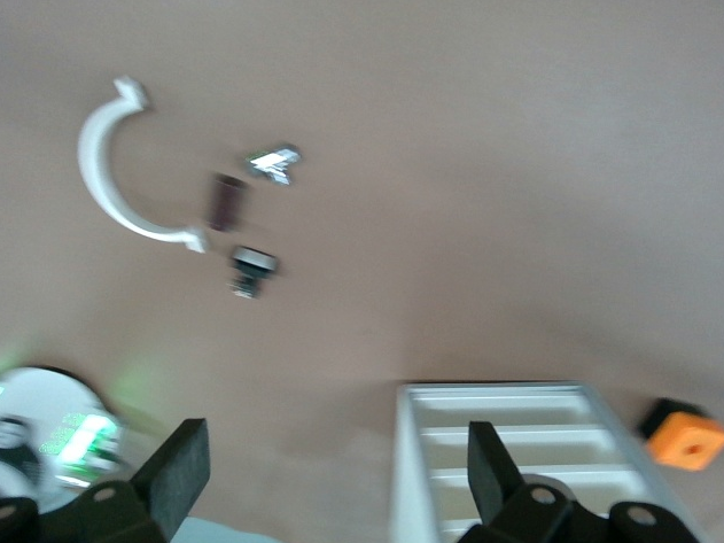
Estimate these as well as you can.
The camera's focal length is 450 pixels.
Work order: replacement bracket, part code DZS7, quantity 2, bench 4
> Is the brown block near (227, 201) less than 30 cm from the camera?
No.
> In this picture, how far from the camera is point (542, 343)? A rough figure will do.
64 cm.
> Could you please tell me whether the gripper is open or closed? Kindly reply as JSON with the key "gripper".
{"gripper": "open"}
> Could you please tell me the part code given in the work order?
DZS7
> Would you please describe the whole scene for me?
Several small items, including a white curved piece, a dark brown block and two shiny metallic pieces, lie on a beige surface. Along the lower part of the view are a pale slatted container, an orange and black object, and a round pale object with a green glow. Two black gripper fingers reach in from the bottom edge.
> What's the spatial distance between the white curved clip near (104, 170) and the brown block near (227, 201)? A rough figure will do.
15 cm.
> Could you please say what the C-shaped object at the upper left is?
A white curved clip-like piece
